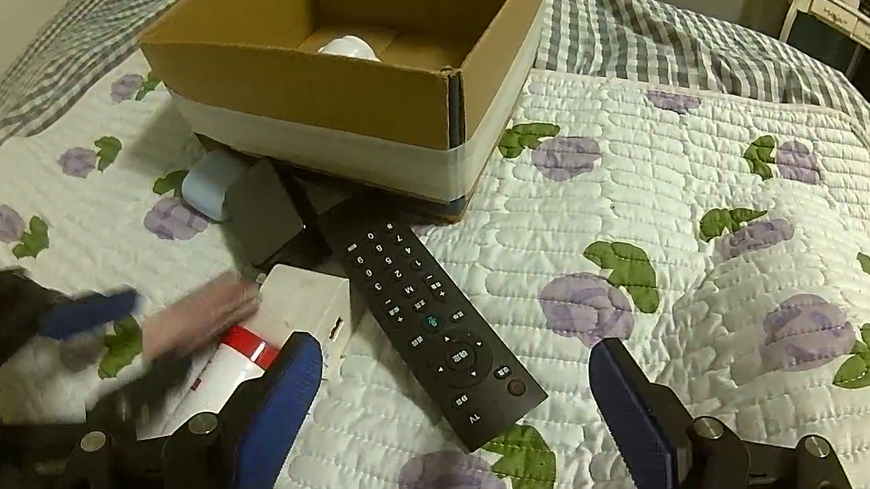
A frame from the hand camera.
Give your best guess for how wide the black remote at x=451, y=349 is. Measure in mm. approx. 40 mm
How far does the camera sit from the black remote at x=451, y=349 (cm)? approx. 18.2 cm
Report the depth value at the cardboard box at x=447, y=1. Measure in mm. approx. 311 mm
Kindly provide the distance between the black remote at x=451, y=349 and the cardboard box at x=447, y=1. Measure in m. approx. 0.272 m
